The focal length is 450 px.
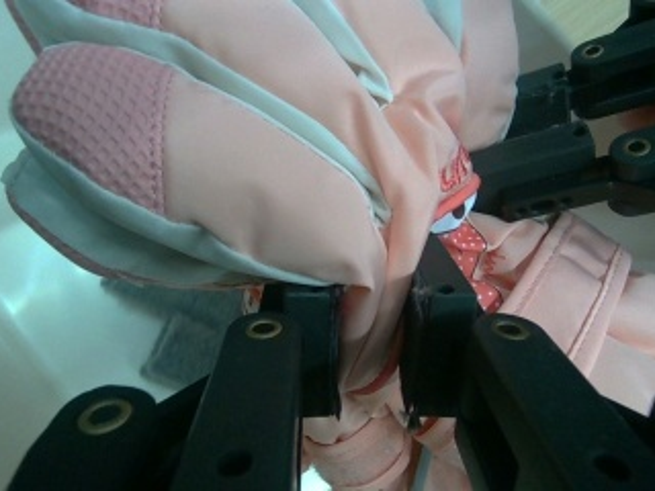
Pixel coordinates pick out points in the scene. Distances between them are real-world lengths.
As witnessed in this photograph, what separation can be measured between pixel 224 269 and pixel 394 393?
4.8cm

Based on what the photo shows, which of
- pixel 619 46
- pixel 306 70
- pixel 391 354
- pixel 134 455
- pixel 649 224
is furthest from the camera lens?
pixel 649 224

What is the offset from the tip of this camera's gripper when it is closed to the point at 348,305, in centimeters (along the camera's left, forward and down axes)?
(0.3, -2.8, 0.4)

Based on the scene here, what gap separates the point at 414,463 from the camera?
10.4cm

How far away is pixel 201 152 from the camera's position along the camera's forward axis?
0.067 m

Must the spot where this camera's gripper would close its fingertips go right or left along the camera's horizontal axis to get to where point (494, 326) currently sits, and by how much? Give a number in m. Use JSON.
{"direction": "right", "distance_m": 0.019}

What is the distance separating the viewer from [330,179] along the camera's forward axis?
0.249ft

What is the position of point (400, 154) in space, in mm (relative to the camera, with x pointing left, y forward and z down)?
(-13, 81, -16)

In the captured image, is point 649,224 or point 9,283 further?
point 649,224

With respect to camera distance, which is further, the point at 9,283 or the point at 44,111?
the point at 9,283

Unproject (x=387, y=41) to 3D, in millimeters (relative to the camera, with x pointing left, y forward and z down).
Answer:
(-11, 82, -37)

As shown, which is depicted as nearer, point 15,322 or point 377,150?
point 377,150

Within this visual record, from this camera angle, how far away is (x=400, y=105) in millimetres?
83

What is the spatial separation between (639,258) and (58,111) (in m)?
0.265

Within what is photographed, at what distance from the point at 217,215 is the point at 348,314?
0.105ft

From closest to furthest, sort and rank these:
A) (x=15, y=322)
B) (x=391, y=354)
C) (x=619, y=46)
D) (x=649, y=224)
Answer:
(x=391, y=354)
(x=619, y=46)
(x=15, y=322)
(x=649, y=224)

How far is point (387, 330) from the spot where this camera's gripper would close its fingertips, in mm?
27

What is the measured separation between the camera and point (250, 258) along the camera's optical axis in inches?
2.97

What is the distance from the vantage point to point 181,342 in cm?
21.3

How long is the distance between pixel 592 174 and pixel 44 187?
11.2 centimetres

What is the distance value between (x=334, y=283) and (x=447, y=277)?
0.021 meters

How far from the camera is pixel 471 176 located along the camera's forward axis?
0.354 ft

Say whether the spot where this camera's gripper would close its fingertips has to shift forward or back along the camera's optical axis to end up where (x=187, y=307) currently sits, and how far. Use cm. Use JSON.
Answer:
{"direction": "forward", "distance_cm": 10.5}

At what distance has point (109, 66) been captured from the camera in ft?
0.214

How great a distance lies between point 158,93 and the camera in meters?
0.066

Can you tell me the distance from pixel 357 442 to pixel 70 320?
162 mm

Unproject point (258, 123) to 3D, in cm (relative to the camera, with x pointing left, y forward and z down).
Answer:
(1.1, 7.1, -1.9)
